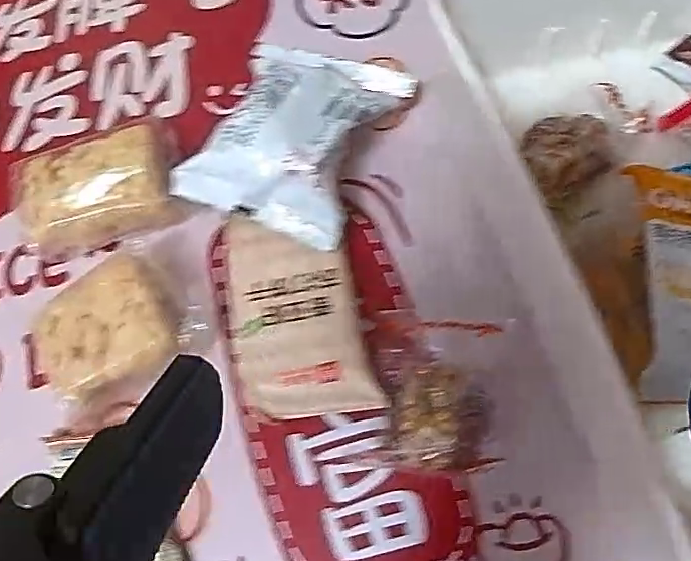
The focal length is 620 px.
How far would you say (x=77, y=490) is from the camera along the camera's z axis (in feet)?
0.27

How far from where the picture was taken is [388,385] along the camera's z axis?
0.920 ft

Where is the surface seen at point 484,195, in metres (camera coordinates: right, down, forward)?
(0.075, -0.046, 0.328)

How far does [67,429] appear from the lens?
0.30 meters

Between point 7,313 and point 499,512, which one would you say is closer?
point 499,512

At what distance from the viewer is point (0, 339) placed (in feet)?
1.04

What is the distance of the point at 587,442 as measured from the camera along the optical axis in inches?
10.74

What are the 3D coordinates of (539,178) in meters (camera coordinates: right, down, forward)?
(0.096, -0.050, 0.291)

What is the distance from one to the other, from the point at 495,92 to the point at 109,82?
0.838 ft

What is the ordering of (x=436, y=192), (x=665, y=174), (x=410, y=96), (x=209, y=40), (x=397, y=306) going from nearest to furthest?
1. (x=665, y=174)
2. (x=397, y=306)
3. (x=436, y=192)
4. (x=410, y=96)
5. (x=209, y=40)

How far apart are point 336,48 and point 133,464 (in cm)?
34.3

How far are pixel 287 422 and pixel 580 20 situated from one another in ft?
0.92

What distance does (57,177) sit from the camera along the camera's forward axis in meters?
0.32

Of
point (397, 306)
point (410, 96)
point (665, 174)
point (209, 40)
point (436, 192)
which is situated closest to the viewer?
point (665, 174)

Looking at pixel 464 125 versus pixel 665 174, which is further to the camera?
pixel 464 125

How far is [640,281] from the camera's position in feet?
0.86

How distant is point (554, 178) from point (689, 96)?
0.15 meters

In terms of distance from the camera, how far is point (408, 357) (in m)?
0.29

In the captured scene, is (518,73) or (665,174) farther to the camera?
(518,73)

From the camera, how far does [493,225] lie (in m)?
0.32

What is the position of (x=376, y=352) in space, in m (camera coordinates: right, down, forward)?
(0.014, 0.035, 0.297)

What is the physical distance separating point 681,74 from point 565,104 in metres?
0.09

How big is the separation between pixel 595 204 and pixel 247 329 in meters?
0.18
